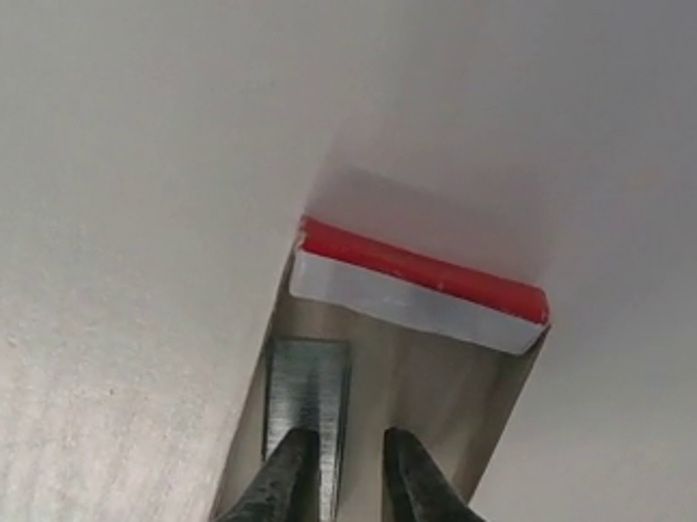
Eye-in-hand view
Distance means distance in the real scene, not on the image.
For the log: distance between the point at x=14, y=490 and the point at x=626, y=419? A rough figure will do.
4 in
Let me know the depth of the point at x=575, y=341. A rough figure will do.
6 in
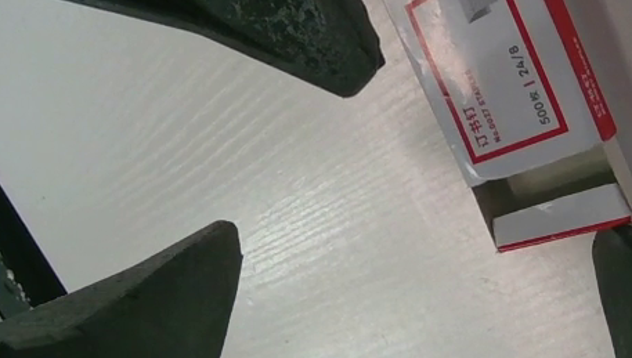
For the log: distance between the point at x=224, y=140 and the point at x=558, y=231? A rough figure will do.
5 in
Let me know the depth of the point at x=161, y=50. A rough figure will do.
9 in
